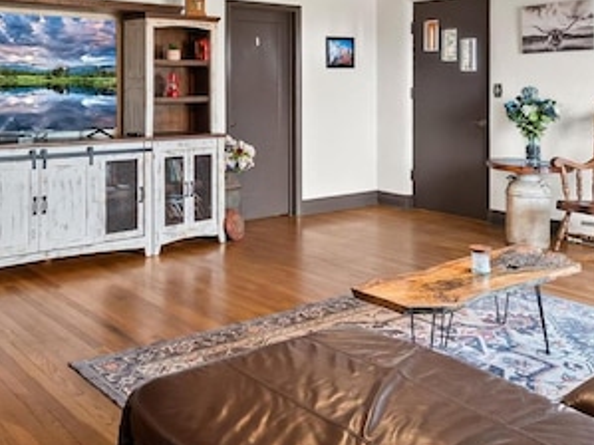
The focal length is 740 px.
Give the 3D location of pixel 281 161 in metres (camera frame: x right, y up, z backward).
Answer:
(-0.16, 0.61, -7.36)

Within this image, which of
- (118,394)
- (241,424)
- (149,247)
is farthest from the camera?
(149,247)

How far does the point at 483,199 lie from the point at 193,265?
3.16 m

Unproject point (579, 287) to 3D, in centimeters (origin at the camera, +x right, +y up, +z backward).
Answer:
(180, -41, -479)

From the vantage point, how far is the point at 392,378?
1.89 metres

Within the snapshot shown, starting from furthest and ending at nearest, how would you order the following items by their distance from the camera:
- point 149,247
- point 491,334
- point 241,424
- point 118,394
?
point 149,247, point 491,334, point 118,394, point 241,424

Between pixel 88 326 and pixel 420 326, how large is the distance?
70.1 inches

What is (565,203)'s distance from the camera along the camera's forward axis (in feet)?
18.6

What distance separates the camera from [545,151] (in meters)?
6.56

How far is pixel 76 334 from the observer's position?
3741 millimetres

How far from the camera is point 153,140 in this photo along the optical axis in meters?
5.54

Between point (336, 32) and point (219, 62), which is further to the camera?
point (336, 32)

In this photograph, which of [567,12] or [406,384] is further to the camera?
[567,12]

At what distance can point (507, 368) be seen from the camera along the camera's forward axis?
11.0ft

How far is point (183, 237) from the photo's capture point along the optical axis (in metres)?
5.84

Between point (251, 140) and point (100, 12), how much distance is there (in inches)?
77.3

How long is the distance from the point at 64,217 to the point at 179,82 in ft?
5.93

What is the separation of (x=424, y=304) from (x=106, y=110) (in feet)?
12.1

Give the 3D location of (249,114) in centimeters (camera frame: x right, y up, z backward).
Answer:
(-46, 104, -708)

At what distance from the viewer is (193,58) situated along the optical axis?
6.28 metres

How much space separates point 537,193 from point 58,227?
370 centimetres

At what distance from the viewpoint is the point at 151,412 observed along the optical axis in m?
1.81
